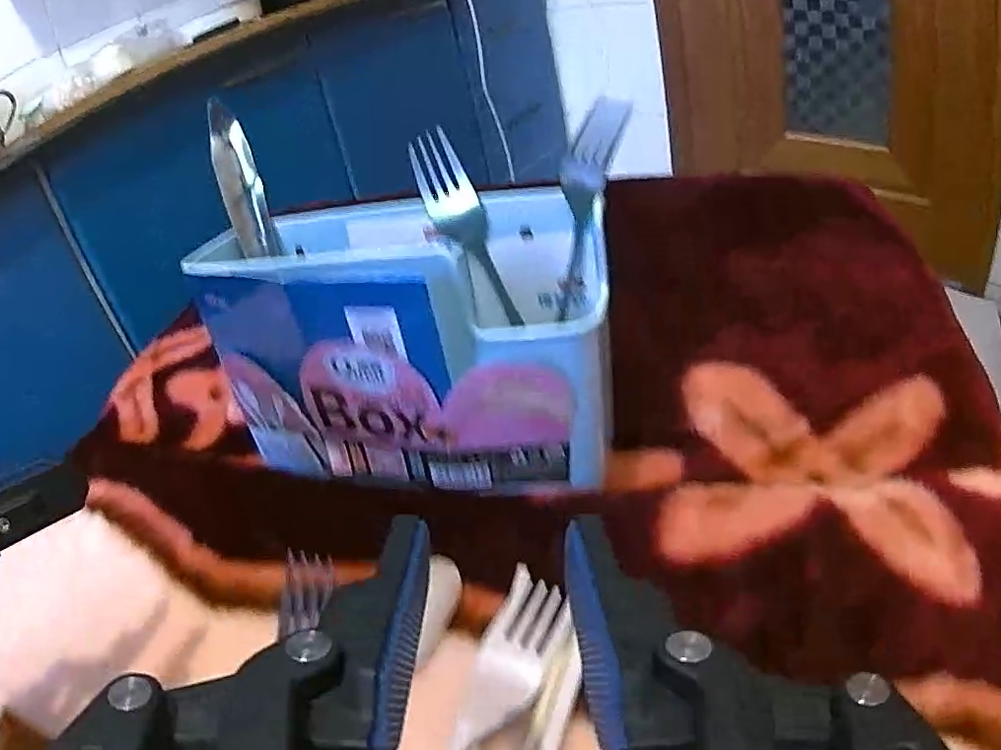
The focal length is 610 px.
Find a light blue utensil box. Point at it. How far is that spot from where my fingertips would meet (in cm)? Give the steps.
Where the fingertips would meet: pixel (498, 546), depth ≈ 12.9 cm
Light blue utensil box: pixel (368, 347), depth ≈ 22.2 cm
Forward = object depth - fingertip depth = 22.2 - 12.9 = 9.3 cm
Right of the fingertips ≈ -4.8 cm
Down from the fingertips ≈ -4.9 cm
Total distance = sqrt(forward^2 + right^2 + down^2) = sqrt(9.3^2 + (-4.8)^2 + (-4.9)^2) = 11.6 cm
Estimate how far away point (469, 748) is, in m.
0.172
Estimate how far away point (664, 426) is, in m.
0.288
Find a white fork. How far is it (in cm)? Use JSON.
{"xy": [521, 636], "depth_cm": 19.7}
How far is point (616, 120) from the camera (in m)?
0.232
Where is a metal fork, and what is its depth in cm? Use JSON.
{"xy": [455, 209], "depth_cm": 26.3}
